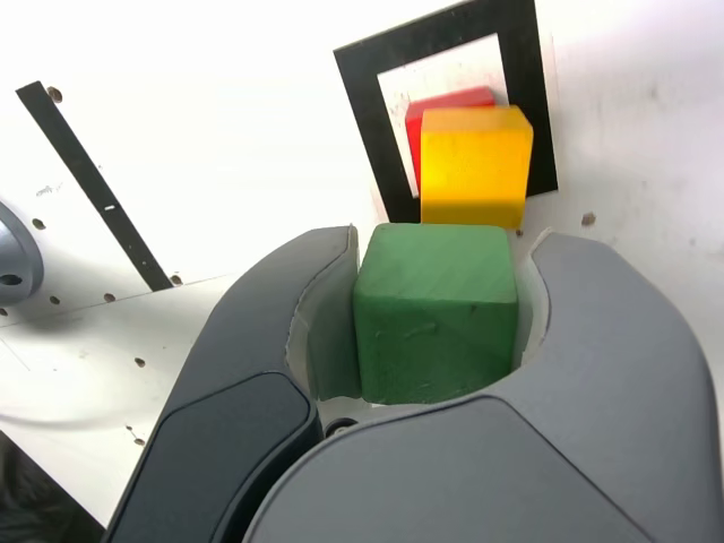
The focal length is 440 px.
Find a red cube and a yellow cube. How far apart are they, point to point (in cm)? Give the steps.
Red cube: pixel (479, 95), depth: about 21.3 cm
Yellow cube: pixel (476, 147), depth: about 16.5 cm
Difference across the image: about 4.2 cm
Depth difference = 21.3 - 16.5 = 4.8 cm
Straight-line distance = sqrt(difference across the image^2 + depth difference^2) = sqrt(4.2^2 + 4.8^2) = 6.4 cm
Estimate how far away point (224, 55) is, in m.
0.235
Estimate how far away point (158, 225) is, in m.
0.298
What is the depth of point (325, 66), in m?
0.230
